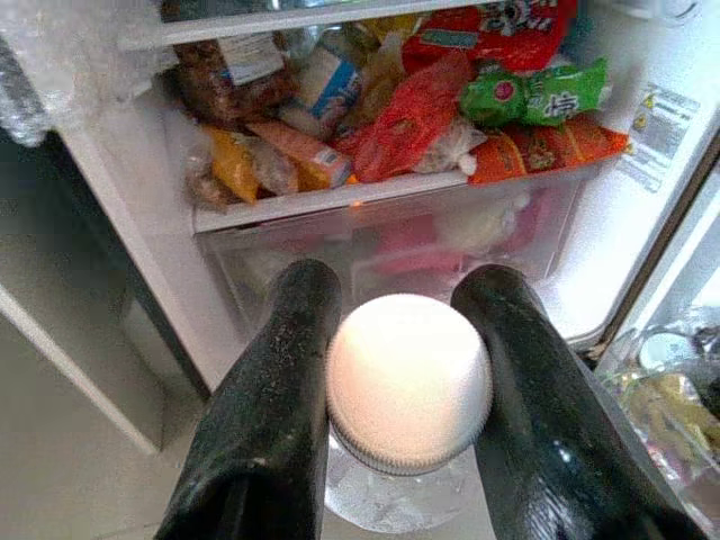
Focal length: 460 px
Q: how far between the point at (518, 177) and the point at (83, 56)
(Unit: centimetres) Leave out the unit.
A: 46.3
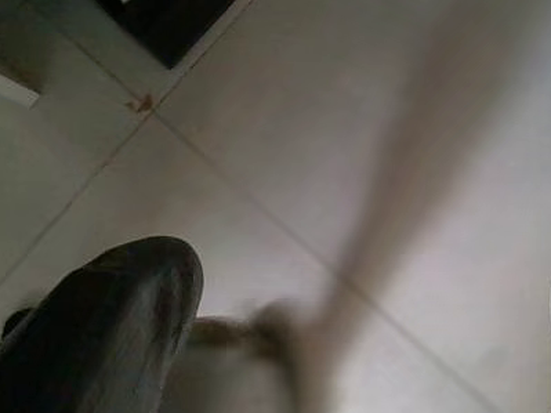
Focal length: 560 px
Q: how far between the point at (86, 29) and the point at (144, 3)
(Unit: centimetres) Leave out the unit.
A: 7.7
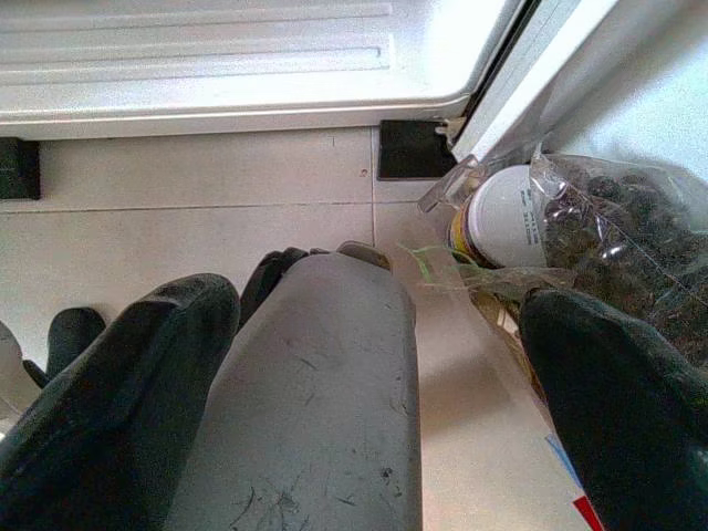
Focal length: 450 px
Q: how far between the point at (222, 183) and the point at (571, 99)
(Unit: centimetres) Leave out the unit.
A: 41.9
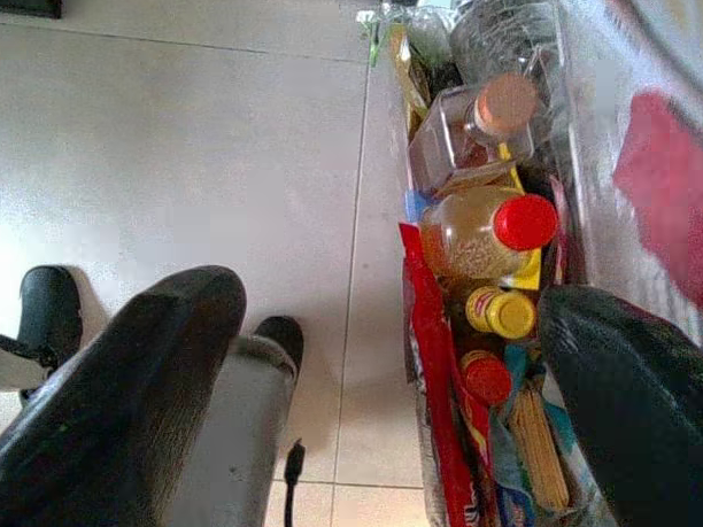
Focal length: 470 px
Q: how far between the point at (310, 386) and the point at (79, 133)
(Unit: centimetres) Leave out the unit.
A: 46.9
